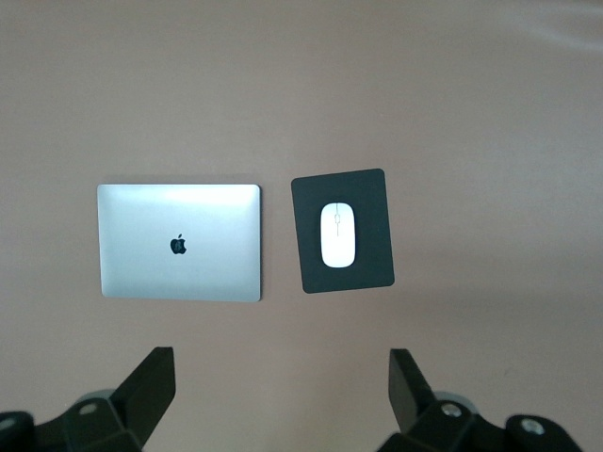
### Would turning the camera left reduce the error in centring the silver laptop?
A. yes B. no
A.

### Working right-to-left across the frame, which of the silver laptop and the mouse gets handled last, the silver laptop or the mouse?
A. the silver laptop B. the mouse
A.

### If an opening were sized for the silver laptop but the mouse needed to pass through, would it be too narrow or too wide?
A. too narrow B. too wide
B.

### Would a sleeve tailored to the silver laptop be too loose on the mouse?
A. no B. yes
B.

